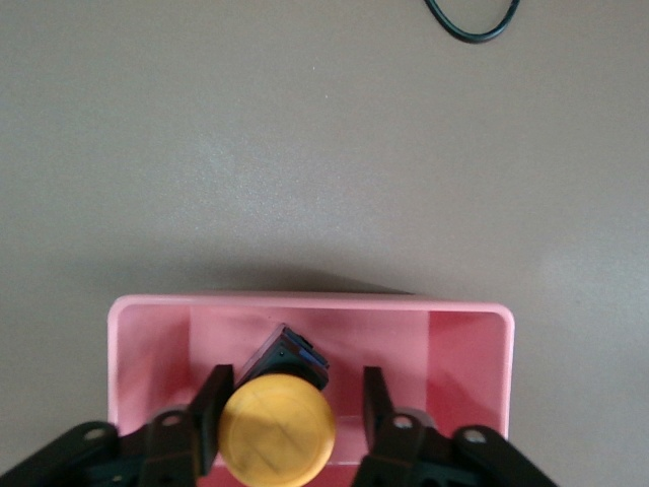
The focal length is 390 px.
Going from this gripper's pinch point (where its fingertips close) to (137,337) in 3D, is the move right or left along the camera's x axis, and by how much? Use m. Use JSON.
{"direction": "left", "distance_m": 0.060}

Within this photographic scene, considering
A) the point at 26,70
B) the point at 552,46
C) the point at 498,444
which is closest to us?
the point at 498,444

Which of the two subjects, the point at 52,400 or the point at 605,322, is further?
the point at 605,322

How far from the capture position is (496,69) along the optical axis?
215mm

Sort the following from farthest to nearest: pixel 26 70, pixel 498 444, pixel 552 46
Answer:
1. pixel 552 46
2. pixel 26 70
3. pixel 498 444

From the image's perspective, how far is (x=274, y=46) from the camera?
8.08 inches

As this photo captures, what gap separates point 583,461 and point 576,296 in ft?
0.312

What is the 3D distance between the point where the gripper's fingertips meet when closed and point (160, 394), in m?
0.060

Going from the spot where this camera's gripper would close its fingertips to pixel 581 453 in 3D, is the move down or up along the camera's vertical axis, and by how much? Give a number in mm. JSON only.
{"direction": "down", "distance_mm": 60}

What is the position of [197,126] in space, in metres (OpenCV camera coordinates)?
(-0.067, -0.062, 0.203)

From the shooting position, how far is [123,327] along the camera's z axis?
13.5 centimetres

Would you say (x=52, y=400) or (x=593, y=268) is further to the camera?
(x=593, y=268)

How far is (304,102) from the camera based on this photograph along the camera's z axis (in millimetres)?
207

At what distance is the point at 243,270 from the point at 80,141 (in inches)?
4.17

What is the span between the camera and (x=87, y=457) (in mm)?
99

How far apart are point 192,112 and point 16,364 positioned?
157 mm

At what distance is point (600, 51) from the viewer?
0.718ft

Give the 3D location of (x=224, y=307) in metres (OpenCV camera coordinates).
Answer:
(-0.053, 0.033, 0.204)

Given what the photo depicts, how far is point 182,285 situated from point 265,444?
0.346 feet

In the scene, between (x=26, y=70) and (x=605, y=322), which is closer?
(x=26, y=70)

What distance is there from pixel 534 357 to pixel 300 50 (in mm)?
213

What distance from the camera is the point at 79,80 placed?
0.198 m

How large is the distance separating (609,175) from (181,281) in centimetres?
24.5

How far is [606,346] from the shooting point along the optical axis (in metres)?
0.224

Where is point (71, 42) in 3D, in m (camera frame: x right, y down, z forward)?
(-0.130, -0.103, 0.197)

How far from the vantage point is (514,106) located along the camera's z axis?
0.216m

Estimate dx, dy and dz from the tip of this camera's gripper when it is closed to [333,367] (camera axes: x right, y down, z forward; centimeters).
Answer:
(1.4, 0.6, 4.6)
